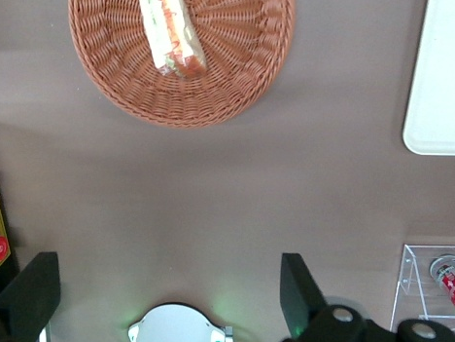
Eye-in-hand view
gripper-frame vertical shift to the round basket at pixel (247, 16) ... 6 in up
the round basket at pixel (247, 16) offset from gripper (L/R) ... 3 in right
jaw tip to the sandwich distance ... 13 in
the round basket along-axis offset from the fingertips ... 15 in
